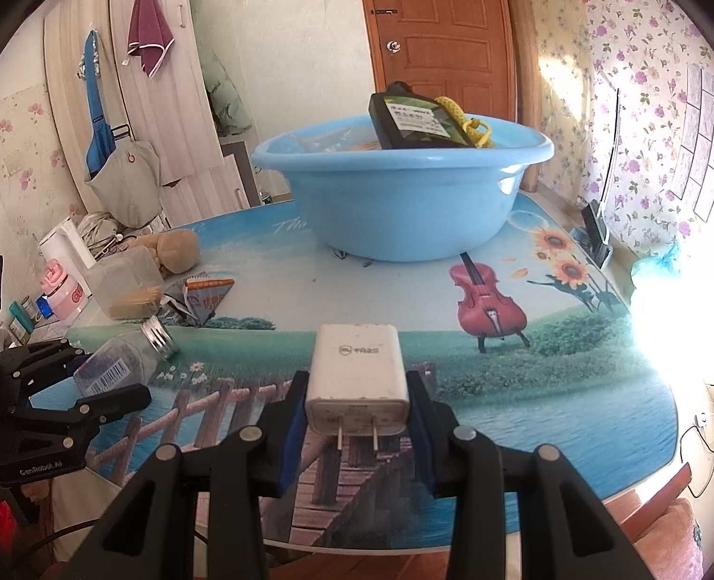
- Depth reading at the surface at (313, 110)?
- 134.1 cm
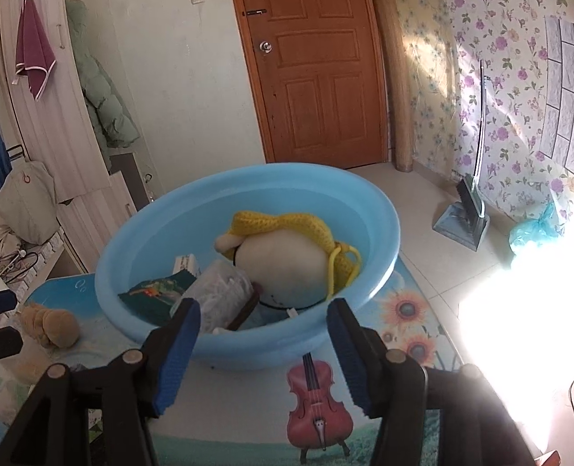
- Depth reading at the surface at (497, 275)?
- 87.3 cm
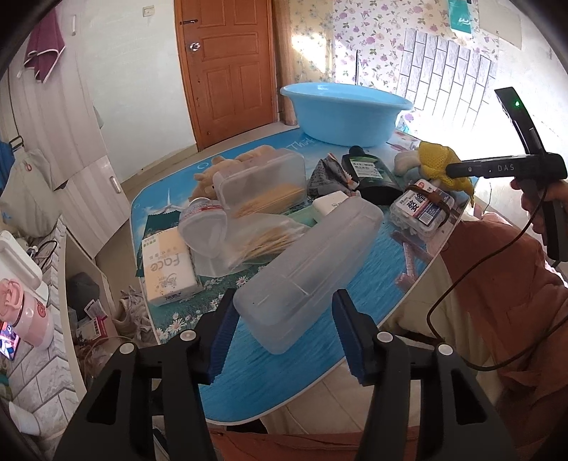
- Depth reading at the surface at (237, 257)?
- 17.2 cm
